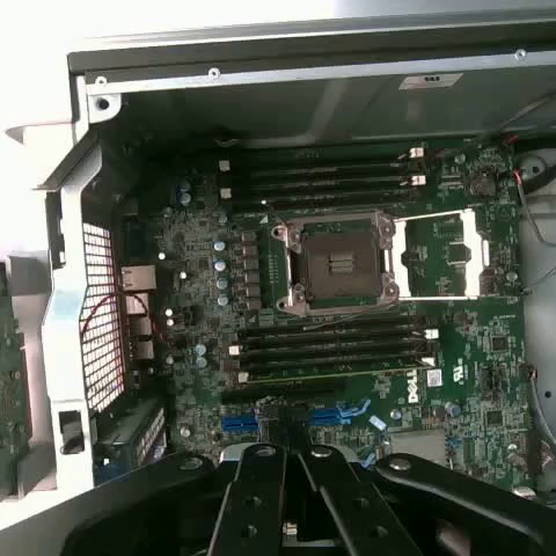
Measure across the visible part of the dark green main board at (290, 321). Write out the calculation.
Real size: about 28.5 cm
Opposite edges: (158, 327), (521, 313)
Apparent size = sqrt((521 - 158)^2 + (327 - 313)^2) = 363 px
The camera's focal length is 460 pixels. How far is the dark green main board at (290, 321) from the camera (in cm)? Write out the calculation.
Depth = focal length * real size / apparent size = 460 * 28.5 / 363 = 36.1 cm
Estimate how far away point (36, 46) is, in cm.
36.2
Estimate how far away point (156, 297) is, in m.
0.35
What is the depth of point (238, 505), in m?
0.08
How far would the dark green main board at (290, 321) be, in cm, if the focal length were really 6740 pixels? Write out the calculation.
Depth = focal length * real size / apparent size = 6740 * 28.5 / 363 = 529.2 cm
